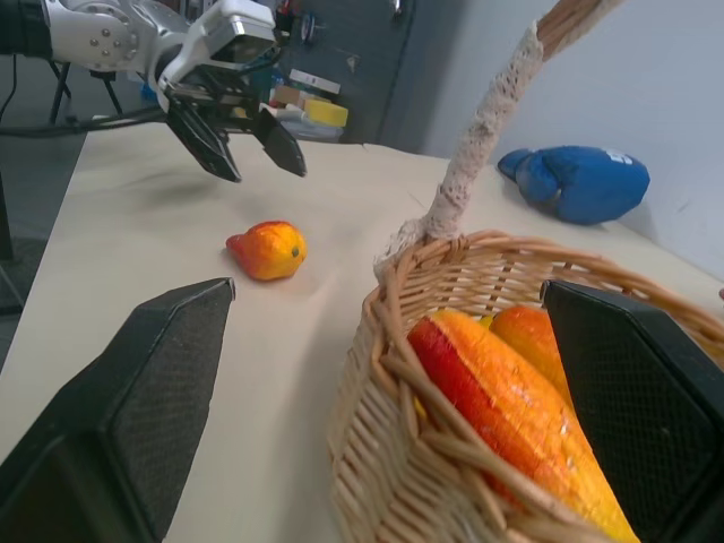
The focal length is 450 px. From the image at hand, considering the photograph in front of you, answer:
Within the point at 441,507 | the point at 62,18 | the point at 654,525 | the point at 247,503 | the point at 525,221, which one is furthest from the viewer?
the point at 525,221

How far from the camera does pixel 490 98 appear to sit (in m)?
0.202

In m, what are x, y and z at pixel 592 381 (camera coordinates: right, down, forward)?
(0.043, 0.021, 0.081)

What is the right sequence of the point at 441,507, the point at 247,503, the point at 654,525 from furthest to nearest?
the point at 247,503, the point at 441,507, the point at 654,525

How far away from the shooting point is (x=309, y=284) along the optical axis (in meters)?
0.368

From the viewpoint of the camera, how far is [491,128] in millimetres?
205

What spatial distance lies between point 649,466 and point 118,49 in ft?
1.392

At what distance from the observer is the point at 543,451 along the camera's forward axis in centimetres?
13.9

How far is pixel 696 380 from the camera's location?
6.0 cm

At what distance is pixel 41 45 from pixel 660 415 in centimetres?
43.2

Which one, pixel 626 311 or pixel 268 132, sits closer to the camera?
pixel 626 311

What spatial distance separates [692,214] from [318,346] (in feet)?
2.176

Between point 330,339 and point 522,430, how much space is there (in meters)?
0.186

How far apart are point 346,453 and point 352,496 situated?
0.67 inches

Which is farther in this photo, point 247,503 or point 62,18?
point 62,18

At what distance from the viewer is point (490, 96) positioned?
0.662 ft

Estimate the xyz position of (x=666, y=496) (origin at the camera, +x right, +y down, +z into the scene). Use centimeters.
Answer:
(4.3, 3.2, 6.2)

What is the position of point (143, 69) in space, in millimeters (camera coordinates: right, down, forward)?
(-182, -167, 375)

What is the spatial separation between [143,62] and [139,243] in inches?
5.96

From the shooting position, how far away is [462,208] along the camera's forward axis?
0.231 meters

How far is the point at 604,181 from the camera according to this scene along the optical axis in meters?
0.640

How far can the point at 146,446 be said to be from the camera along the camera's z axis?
6.0 centimetres

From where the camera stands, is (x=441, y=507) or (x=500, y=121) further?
(x=500, y=121)
